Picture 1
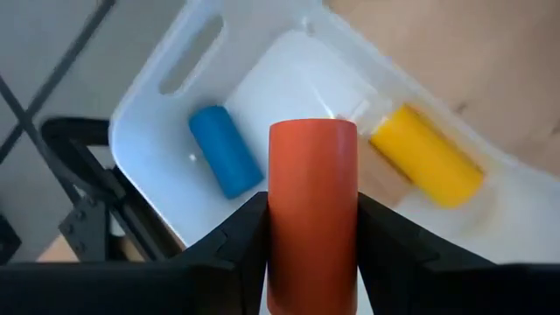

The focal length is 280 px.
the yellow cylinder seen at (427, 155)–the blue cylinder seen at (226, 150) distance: 13 cm
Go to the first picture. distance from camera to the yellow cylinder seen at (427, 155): 16 cm
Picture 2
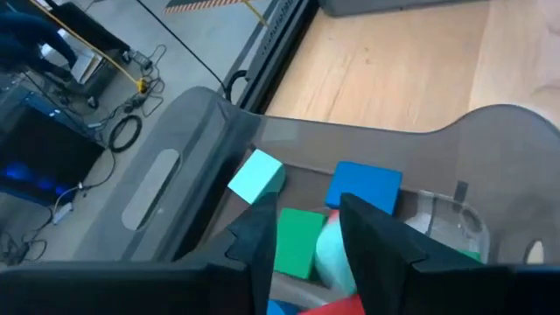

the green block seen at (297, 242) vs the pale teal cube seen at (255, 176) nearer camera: the green block
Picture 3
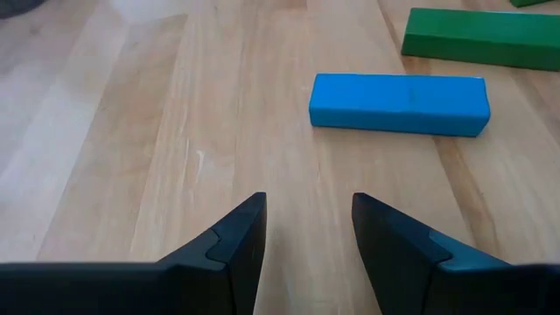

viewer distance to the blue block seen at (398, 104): 13 cm
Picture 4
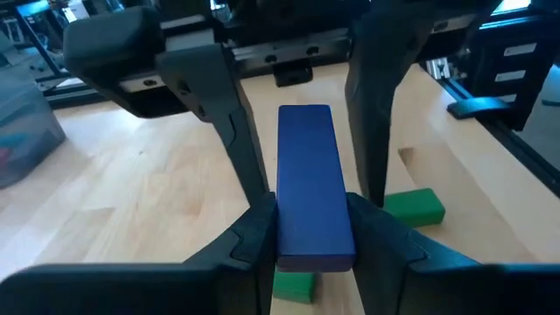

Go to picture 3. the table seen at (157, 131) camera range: 16 cm
